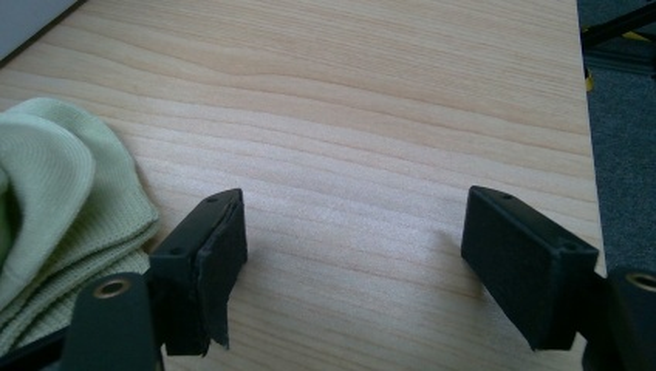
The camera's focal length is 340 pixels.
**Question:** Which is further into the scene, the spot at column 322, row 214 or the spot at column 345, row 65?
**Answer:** The spot at column 345, row 65.

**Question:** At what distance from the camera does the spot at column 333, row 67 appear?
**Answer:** 152 mm.

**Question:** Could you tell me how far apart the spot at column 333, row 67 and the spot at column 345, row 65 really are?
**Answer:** 6 mm.

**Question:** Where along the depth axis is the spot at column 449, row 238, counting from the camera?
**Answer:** 111 mm.

